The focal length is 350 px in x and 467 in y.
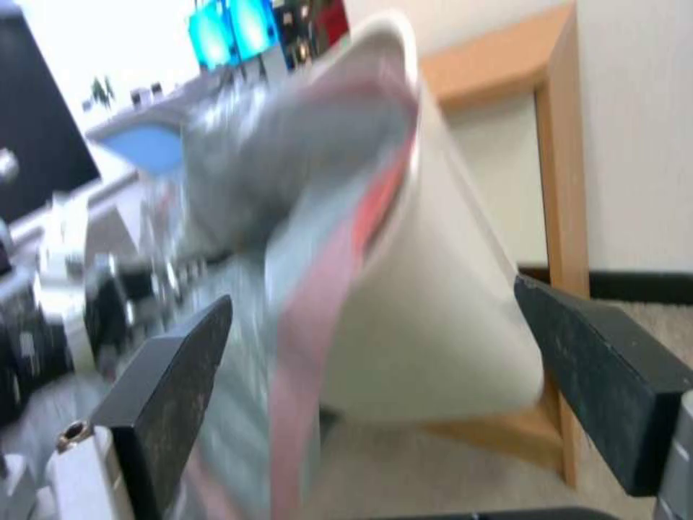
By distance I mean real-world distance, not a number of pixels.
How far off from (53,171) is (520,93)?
533.7 centimetres

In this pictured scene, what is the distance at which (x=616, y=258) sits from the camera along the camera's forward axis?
697mm

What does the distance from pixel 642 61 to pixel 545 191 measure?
36.5 cm

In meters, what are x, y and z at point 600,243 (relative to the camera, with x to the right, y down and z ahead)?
(0.508, -0.029, 0.699)

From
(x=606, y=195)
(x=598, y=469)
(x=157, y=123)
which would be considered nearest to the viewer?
(x=598, y=469)

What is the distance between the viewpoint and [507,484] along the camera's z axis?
0.535 metres

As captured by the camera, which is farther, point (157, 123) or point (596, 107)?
point (157, 123)

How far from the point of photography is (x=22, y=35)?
12.816 feet

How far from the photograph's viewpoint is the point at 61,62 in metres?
4.146

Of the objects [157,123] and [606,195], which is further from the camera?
[157,123]

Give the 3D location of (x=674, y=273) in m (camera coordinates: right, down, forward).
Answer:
(0.616, 0.014, 0.656)

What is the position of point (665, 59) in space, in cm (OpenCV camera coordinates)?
(49.1, -23.6, 54.0)

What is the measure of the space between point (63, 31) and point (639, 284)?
5592 millimetres

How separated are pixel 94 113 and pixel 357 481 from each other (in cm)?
525.9

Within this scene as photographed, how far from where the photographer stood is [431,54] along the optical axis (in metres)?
0.703

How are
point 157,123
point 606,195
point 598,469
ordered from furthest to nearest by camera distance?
point 157,123 → point 606,195 → point 598,469

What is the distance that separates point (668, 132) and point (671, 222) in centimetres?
13.0

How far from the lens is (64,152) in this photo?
13.892 feet

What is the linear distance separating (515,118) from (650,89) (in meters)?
0.393

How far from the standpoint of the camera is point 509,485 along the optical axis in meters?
0.534

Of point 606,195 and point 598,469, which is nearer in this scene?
point 598,469

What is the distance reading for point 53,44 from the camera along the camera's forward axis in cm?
407.3

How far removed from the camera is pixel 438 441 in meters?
0.627
